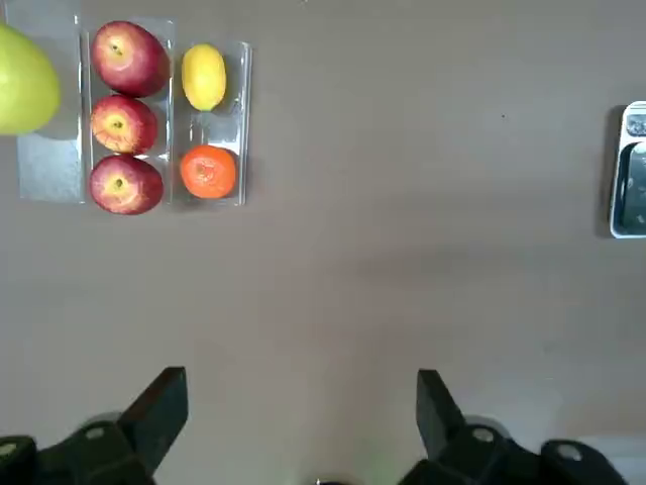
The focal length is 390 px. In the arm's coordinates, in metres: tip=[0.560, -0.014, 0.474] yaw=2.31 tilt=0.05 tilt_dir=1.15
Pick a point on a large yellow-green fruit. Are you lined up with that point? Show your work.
Large yellow-green fruit: at (30, 86)
Where the gripper would land: (318, 228)
Gap right in the picture ≈ -0.288 m
Gap up in the picture ≈ 0.173 m
Picture right, in the arm's axes = (cos(yaw), sin(yaw)) = (cos(2.31), sin(2.31)) = (-0.674, 0.739)
Picture up, in the arm's axes = (-sin(yaw), cos(yaw)) = (-0.739, -0.674)
Move = gap right × picture right + gap up × picture up = -0.288 × (-0.674, 0.739) + 0.173 × (-0.739, -0.674) = (0.066, -0.329) m
Target = tip + move = (0.560, -0.014) + (0.066, -0.329) = (0.626, -0.343) m
Length of the move = √(0.066² + (-0.329)²) = 0.336 m
Lined up (within 0.02 m)? 0.336 ≥ 0.02, so no
